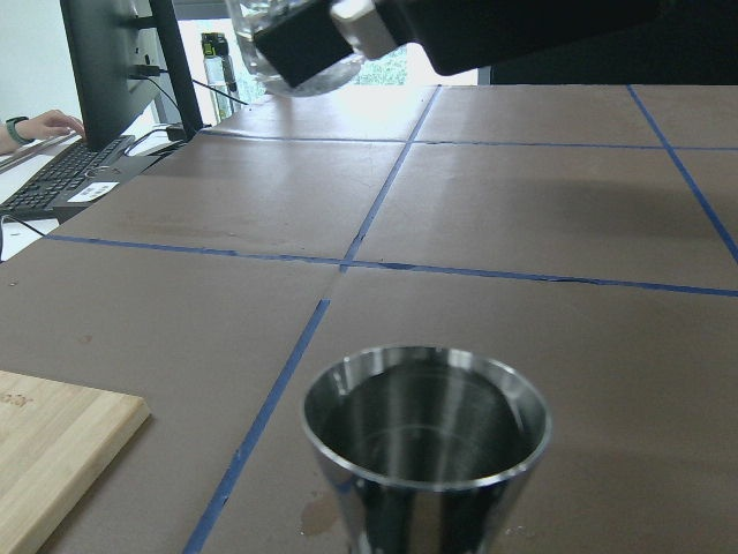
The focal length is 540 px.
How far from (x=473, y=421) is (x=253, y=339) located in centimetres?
38.2

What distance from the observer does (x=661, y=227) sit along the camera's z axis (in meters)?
0.608

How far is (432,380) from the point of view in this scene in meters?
0.120

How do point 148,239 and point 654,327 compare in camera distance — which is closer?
point 654,327

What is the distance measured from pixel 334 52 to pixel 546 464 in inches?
11.39

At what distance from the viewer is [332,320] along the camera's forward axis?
0.496 m

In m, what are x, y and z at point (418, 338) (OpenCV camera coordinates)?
(0.042, 0.051, 0.466)

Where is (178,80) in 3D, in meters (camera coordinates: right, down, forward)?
(-0.366, -0.382, 1.025)

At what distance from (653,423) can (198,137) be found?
88.0cm

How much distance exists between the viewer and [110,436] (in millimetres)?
369

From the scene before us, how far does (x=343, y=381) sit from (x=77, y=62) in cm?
84.4

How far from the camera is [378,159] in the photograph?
33.12 inches

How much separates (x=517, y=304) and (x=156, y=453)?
32.8 centimetres

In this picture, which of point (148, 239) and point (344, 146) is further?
point (344, 146)

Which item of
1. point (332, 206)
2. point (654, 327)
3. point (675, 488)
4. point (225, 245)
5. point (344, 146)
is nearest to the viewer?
point (675, 488)

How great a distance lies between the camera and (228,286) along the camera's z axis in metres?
0.553

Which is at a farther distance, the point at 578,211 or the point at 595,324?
the point at 578,211

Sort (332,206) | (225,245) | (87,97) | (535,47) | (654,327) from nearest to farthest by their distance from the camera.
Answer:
1. (535,47)
2. (654,327)
3. (225,245)
4. (332,206)
5. (87,97)

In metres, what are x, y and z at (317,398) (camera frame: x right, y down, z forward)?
(-0.010, 0.023, 0.106)

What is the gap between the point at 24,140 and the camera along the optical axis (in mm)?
1273

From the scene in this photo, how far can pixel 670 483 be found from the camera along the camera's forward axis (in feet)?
1.094

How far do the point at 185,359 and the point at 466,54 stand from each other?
380 mm

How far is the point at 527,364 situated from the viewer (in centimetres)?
43.2
